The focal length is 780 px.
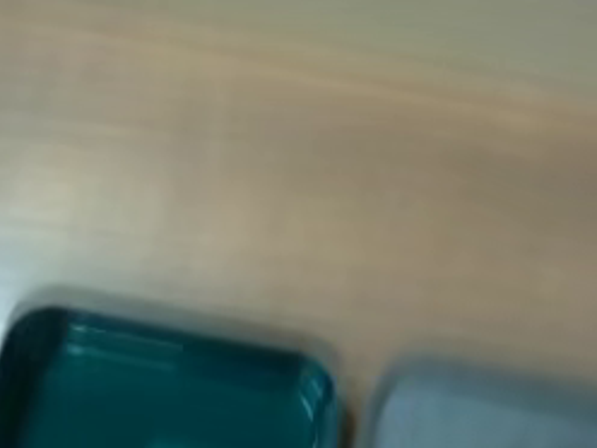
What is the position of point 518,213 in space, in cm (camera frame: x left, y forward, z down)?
(-15.3, 55.4, -0.7)

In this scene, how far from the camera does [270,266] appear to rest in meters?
0.51

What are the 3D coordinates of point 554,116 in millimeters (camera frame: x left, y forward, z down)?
(-193, 604, -80)

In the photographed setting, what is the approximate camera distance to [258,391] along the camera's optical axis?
0.46 metres

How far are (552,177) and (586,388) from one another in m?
0.16

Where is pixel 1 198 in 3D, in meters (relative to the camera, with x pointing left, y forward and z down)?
(0.201, 0.521, -0.017)

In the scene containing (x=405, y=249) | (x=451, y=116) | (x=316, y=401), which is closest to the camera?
(x=316, y=401)

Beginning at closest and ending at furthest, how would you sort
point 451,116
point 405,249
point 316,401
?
1. point 316,401
2. point 405,249
3. point 451,116

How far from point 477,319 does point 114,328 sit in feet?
0.75

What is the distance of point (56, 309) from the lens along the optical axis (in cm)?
44.2

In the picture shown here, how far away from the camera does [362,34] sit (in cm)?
57.0

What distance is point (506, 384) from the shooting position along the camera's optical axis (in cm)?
47.7

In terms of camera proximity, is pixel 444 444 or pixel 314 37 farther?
pixel 314 37

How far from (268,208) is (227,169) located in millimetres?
43

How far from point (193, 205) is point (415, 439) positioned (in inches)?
8.32

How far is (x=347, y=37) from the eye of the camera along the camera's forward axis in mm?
575

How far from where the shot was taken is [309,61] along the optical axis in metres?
0.60

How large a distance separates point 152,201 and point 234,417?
0.541ft

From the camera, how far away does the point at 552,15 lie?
53.2 cm

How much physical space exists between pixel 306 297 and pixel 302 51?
20.1 centimetres

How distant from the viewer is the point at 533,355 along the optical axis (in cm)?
49.3

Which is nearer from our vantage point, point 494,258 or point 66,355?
point 66,355

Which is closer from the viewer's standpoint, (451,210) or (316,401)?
(316,401)
